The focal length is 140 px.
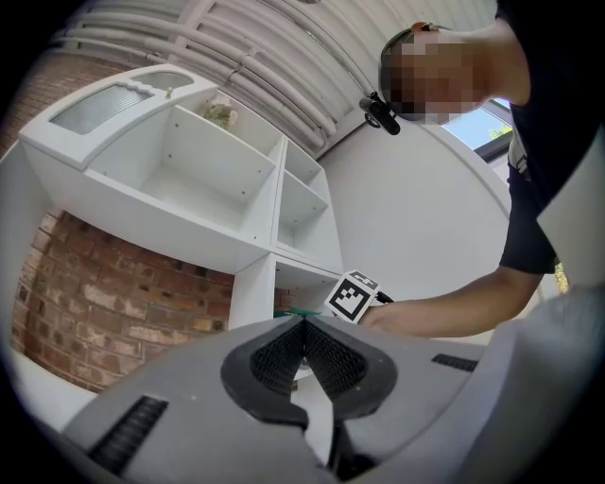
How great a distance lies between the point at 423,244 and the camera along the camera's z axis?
1.999 feet

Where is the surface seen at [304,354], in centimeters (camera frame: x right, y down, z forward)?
(0.1, 9.3, 9.9)

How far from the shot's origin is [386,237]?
77.4 centimetres

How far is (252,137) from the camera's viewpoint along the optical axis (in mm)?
617

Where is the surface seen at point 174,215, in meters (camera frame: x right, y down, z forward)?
(-0.217, -0.045, 0.190)

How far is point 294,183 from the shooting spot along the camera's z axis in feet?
1.769

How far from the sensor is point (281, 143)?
0.572m

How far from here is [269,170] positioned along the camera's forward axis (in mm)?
481

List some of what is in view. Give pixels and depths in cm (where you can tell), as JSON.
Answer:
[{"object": "shelf", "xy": [275, 250], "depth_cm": 31.8}, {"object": "small plant", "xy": [218, 113]}]

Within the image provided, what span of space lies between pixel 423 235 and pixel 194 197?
1.064 metres

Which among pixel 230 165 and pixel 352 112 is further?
pixel 352 112

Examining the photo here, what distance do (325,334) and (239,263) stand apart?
13.28 inches

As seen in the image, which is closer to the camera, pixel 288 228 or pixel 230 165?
pixel 230 165

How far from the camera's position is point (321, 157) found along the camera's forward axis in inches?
64.58

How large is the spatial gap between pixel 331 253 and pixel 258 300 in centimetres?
34.0

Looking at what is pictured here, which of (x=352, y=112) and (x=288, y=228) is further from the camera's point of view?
(x=352, y=112)

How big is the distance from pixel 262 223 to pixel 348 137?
65.67 inches

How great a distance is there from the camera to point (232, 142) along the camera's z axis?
0.376m
